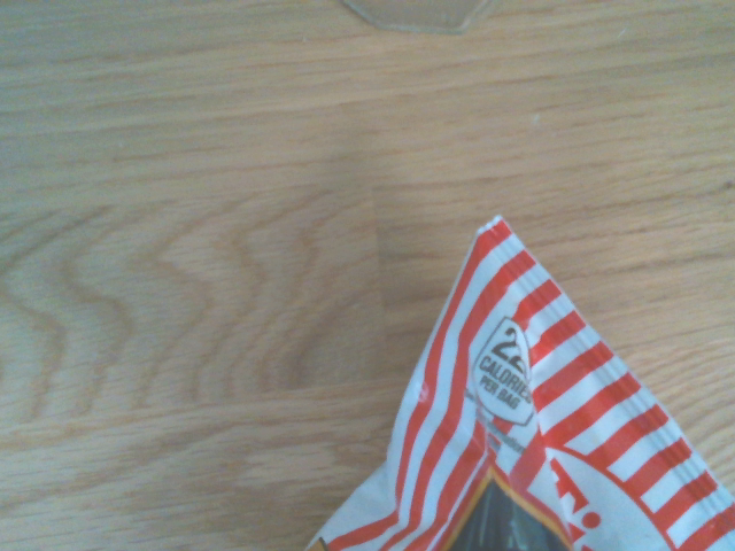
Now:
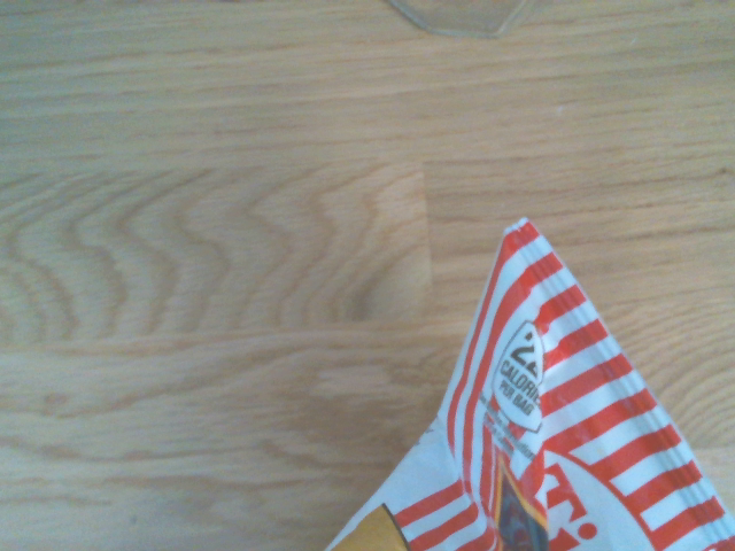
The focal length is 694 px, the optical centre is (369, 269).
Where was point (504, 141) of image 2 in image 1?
[470, 159]
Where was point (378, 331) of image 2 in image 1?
[323, 398]
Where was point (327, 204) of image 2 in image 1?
[255, 245]
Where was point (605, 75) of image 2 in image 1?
[590, 74]
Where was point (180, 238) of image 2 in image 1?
[65, 296]
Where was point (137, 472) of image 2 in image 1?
out of view
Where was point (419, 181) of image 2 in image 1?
[368, 212]
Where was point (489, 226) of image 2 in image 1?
[455, 264]
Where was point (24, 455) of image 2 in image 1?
out of view
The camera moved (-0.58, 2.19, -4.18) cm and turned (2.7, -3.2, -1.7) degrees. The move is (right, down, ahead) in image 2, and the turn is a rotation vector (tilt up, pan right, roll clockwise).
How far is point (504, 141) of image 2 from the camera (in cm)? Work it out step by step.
In image 1: (470, 159)
Lens distortion: small
Without the rotation = (470, 159) rotated by (-2.7, 3.2, 1.7) degrees = (512, 195)
Parallax in y = 195 - 141 = 54 px
Pixels from centre = 195 - 269 = -74 px
Depth = (focal length * move down - pixels from centre * move ahead) / parallax = (694 * 2.19 - (-74) * (-4.18)) / 54 = (1519.86 - 309.32) / 54 = 1210.54 / 54 = 22.4 cm
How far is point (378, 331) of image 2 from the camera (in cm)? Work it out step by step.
In image 1: (323, 398)
Lens distortion: small
Without the rotation = (323, 398) rotated by (-2.7, 3.2, 1.7) degrees = (357, 431)
Parallax in y = 431 - 331 = 100 px
Pixels from centre = 431 - 269 = 162 px
Depth = (focal length * move down - pixels from centre * move ahead) / parallax = (694 * 2.19 - 162 * (-4.18)) / 100 = (1519.86 - (-677.16)) / 100 = 2197.02 / 100 = 22.0 cm
